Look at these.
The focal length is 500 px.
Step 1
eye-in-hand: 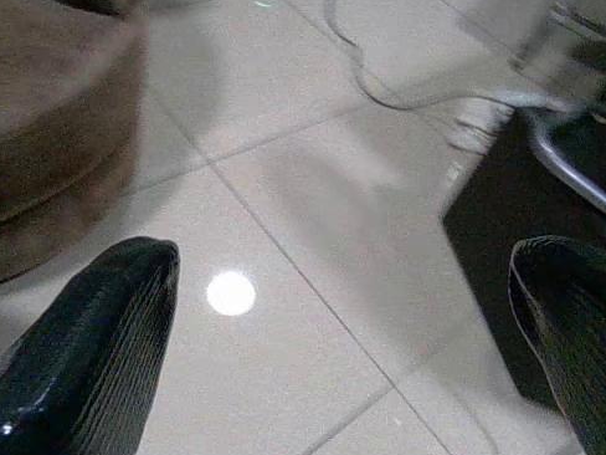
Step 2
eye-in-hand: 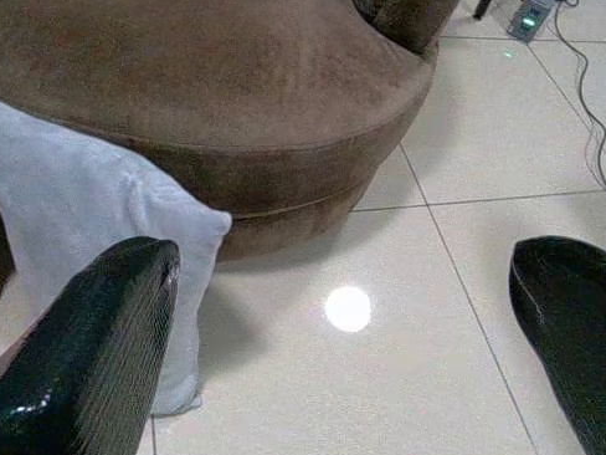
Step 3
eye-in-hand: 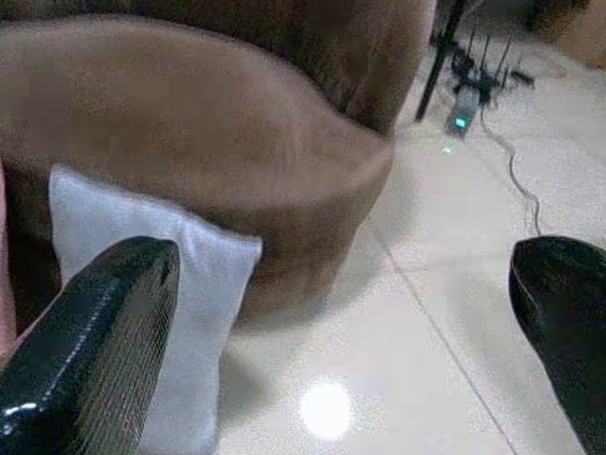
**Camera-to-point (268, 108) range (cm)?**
about 84.0 centimeters

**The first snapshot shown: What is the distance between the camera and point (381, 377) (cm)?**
about 86.1 centimeters

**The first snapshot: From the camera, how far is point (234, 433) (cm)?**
about 77.1 centimeters

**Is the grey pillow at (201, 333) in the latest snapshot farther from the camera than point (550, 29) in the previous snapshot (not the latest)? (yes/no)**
no

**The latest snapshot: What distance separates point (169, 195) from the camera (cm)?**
about 69.8 centimeters

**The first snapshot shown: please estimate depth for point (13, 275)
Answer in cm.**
about 87.0 centimeters

